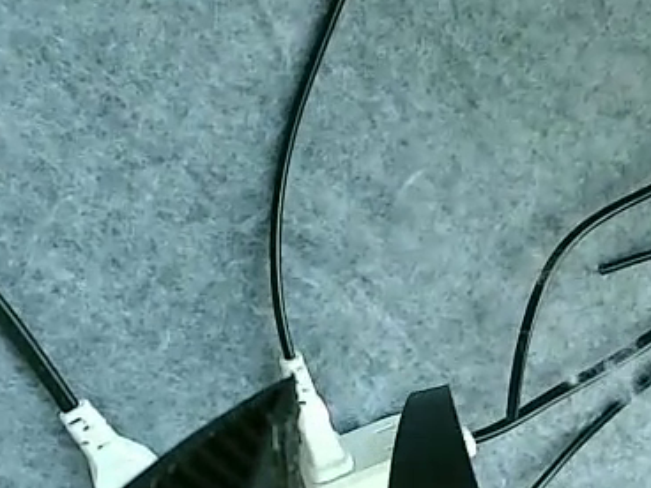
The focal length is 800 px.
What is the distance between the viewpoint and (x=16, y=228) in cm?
22.4

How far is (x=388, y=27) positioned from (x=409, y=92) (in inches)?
0.78

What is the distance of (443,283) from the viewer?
26.1cm

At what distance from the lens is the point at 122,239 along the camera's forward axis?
232 millimetres

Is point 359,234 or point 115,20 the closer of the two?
point 115,20

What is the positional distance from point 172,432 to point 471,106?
138 mm

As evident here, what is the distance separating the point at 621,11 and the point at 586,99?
0.094ft

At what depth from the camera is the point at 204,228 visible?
237 millimetres

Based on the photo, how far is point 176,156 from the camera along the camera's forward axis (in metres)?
0.230

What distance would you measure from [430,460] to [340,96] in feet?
0.358

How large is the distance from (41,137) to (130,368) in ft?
0.235

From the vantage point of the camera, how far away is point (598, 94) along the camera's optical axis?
0.260m

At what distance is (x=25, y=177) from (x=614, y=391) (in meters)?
0.213

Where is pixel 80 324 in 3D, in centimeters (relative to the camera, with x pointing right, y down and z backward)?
(-7.1, 2.4, -23.4)

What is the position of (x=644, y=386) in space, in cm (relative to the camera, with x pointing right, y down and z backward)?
(11.9, 5.3, -29.3)

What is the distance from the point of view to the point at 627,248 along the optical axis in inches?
10.91

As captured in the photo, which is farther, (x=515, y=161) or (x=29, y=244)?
(x=515, y=161)

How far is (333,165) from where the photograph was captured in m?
0.242

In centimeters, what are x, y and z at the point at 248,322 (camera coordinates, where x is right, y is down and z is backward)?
(-2.4, 2.4, -24.7)

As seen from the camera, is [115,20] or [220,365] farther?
[220,365]

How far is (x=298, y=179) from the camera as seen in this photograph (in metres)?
0.241
